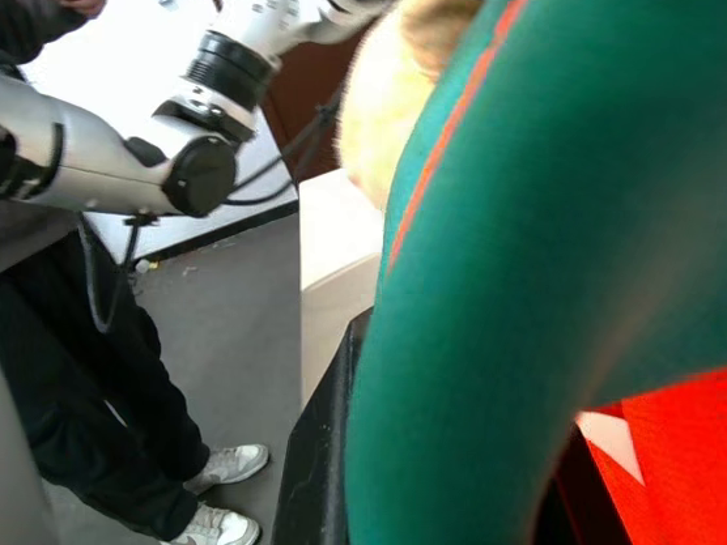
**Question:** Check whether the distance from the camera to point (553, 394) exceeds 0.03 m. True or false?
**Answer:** true

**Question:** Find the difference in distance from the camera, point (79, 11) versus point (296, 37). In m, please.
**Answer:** 0.415 m

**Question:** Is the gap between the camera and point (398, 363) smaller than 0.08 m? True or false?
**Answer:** true

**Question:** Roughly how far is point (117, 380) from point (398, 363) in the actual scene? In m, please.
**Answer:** 1.100 m

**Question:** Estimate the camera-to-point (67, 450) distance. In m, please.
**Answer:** 0.865 m

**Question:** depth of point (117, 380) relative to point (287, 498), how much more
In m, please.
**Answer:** 0.952 m

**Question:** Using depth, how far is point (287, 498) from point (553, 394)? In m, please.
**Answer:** 0.036 m

